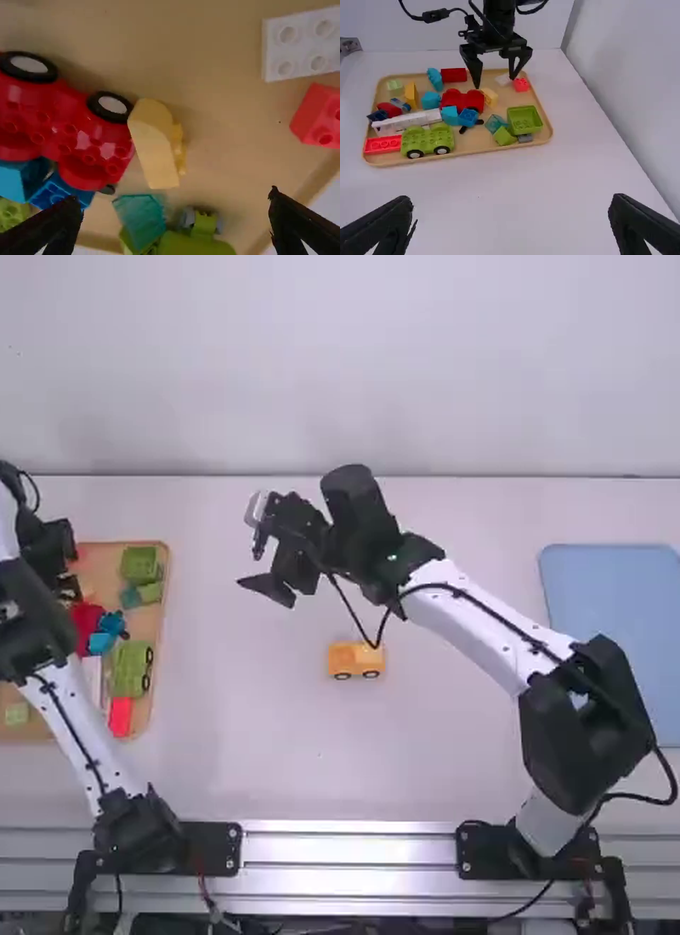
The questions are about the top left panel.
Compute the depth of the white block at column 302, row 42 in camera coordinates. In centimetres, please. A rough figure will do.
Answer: Roughly 11 centimetres
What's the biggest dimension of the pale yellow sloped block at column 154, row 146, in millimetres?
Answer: Roughly 58 millimetres
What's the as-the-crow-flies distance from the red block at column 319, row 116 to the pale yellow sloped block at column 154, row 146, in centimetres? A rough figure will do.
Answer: Roughly 9 centimetres
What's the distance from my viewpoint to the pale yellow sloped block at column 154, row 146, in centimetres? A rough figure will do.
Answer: Roughly 12 centimetres
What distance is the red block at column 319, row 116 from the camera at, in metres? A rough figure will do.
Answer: Roughly 0.12 metres
